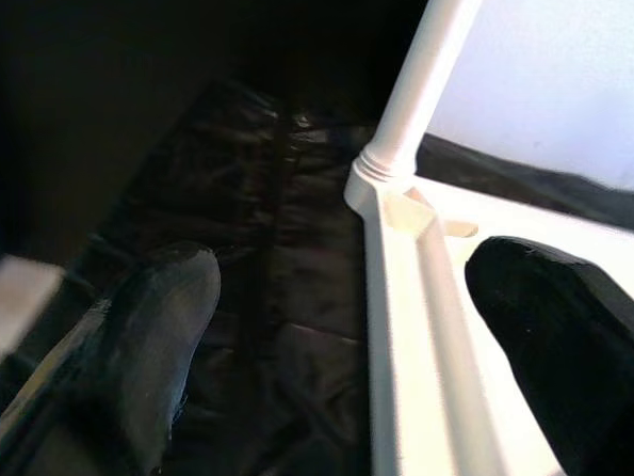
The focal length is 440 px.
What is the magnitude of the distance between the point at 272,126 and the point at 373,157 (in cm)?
12.1

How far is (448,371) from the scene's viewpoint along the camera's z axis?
23.8 cm

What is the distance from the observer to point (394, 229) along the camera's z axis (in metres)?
0.336

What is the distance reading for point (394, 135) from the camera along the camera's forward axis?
0.365 metres

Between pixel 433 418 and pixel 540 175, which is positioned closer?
pixel 433 418

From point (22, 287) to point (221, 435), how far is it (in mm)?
851

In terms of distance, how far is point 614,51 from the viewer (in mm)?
517

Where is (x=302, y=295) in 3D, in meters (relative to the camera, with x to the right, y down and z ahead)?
(-0.009, 0.037, 0.273)

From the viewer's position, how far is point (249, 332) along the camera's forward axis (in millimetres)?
243

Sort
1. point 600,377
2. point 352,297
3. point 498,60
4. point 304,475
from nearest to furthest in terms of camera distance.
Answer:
point 600,377
point 304,475
point 352,297
point 498,60

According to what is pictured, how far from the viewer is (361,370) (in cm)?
24.3

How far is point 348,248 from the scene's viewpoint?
1.041 ft

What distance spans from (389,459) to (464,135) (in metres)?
0.479

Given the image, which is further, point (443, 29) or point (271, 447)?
point (443, 29)

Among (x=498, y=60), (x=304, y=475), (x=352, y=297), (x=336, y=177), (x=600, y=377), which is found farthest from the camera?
(x=498, y=60)

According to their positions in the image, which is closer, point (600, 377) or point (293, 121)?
point (600, 377)

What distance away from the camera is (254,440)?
198 mm

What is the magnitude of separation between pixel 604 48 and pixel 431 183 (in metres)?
0.326

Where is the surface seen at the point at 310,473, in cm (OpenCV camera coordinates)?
(-0.3, 10.8, 19.4)

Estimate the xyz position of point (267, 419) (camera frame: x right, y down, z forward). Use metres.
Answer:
(-0.024, 0.089, 0.207)

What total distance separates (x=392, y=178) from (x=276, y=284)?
15.0 cm

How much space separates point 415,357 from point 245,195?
178 millimetres

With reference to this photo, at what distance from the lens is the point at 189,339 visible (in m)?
0.085
